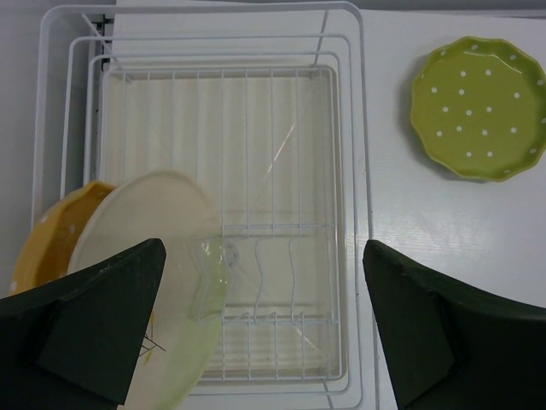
1. Let me know how far beyond the surface at (145, 254) the surface at (317, 294) sits along the viewing direction.
11.0 inches
2. Which has the larger distance to the camera, the surface at (299, 299) or the surface at (459, 315)?
the surface at (299, 299)
3. Give me the depth of the surface at (503, 205).
17.2 inches
4. camera to the surface at (366, 383) distance pls
16.5 inches
5. I'd like to know the distance between the surface at (503, 205) and the surface at (92, 137).
21.4 inches
